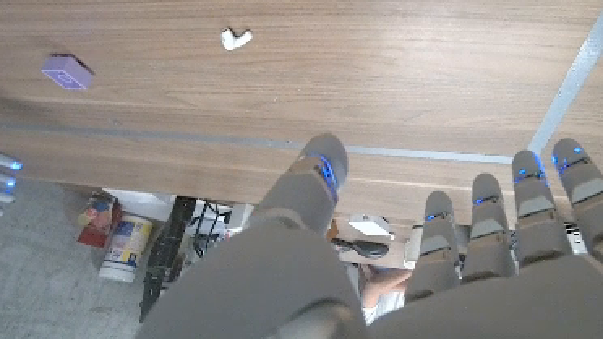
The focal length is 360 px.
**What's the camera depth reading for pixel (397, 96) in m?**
0.386 m

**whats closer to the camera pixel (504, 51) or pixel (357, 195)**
pixel (504, 51)

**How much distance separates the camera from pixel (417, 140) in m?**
0.453 m

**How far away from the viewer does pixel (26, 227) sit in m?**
1.213 m

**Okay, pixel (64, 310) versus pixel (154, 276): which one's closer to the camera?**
pixel (154, 276)

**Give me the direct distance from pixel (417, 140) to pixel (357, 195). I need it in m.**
0.231 m

